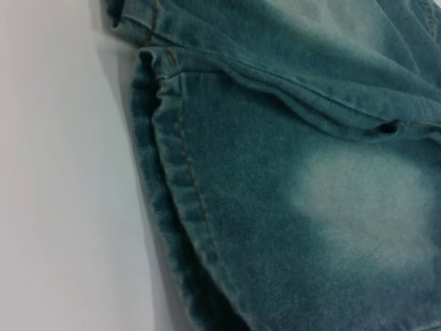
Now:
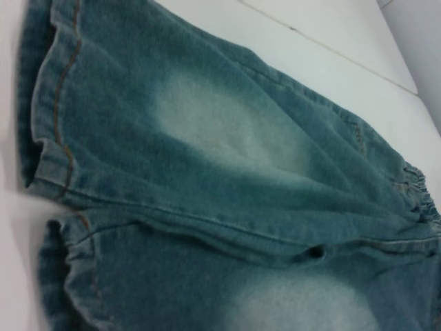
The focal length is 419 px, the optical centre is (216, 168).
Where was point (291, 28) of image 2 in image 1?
out of view
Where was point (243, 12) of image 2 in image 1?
out of view
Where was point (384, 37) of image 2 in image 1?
out of view
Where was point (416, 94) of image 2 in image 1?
out of view
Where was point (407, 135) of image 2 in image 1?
out of view
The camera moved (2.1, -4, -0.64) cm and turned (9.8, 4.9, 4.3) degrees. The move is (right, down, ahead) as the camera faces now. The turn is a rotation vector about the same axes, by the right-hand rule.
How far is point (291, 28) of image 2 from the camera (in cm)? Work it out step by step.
Match in image 1: out of view, so can't triangulate
Depth by eye ≈ 53.1 cm
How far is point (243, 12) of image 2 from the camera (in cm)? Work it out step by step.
Match in image 1: out of view, so can't triangulate
Depth by eye ≈ 45.5 cm
